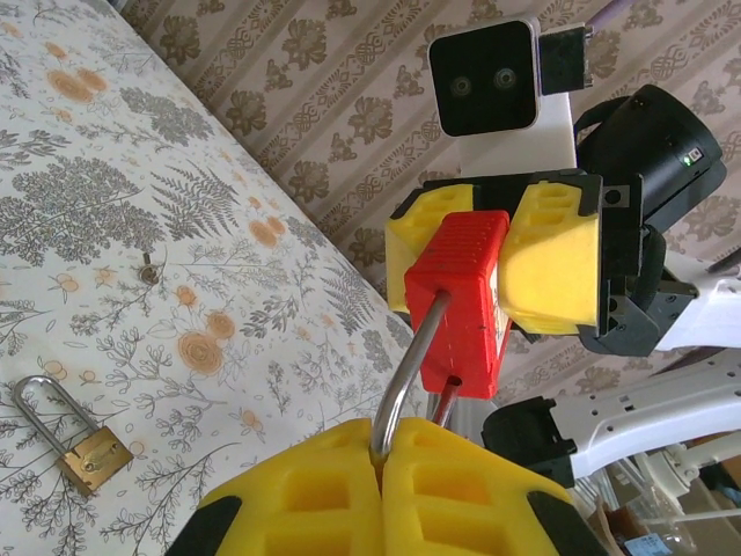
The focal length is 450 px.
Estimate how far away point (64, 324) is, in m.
0.290
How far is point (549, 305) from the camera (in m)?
0.129
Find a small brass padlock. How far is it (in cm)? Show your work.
Position in the image: (98, 456)
Edges: (23, 379), (109, 477)
Span in pixels = sqrt((109 - 23)^2 + (477 - 379)^2) = 130 px
True span: about 7.4 cm
Depth = focal length * true span / span in pixels = 450 * 7.4 / 130 = 25.6 cm
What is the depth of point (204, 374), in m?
0.351
